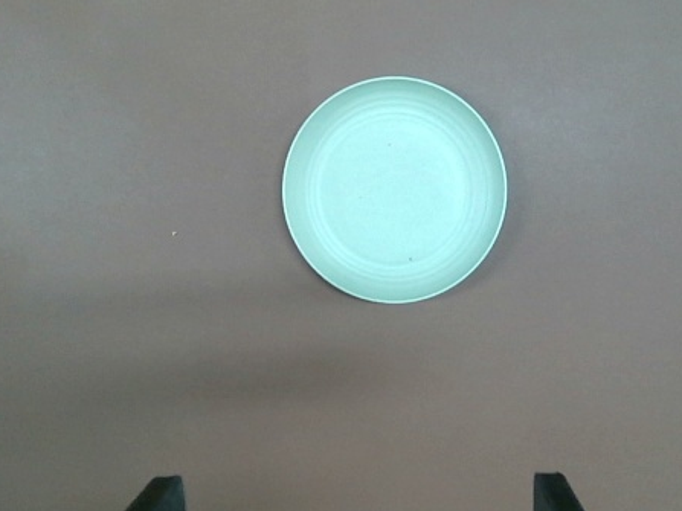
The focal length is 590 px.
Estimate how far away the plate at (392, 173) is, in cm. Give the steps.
Physical size ~ 22.6 cm
Edges: (394, 77), (394, 302)
Size in the image = 302 - 77 = 225 px
Depth = focal length * physical size / size in the image = 590 * 22.6 / 225 = 59.3 cm
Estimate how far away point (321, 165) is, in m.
0.602
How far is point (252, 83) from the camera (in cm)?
60.1
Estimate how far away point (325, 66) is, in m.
0.598
